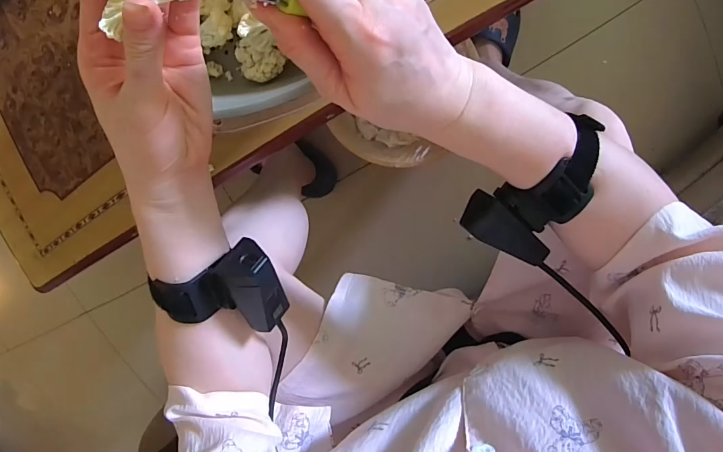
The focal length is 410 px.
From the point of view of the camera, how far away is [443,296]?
18.16 inches

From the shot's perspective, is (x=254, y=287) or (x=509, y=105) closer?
(x=509, y=105)

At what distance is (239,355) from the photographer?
30.3cm

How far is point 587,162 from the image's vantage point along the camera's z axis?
0.236 meters

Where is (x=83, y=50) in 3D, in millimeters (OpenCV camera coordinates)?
(-144, -89, 165)

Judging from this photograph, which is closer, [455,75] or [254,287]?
[455,75]

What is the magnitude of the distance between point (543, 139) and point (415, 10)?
0.368 ft

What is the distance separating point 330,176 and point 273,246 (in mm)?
358

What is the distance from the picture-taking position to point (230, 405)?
30.4 cm

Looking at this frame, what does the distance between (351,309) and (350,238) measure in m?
0.385

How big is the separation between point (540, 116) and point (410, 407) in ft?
0.774

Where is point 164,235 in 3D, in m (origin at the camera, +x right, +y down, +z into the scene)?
(-0.122, 0.009, 0.238)

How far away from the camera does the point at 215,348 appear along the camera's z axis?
28.8 cm

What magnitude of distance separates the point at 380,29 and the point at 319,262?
2.392 ft

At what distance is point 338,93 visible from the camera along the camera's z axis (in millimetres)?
199

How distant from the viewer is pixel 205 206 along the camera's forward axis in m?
0.252

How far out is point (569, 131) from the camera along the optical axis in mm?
236

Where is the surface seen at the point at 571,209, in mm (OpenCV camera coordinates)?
(138, -6, 246)

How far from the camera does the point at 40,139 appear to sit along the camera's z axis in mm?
396

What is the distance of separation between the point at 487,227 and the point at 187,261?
199 mm
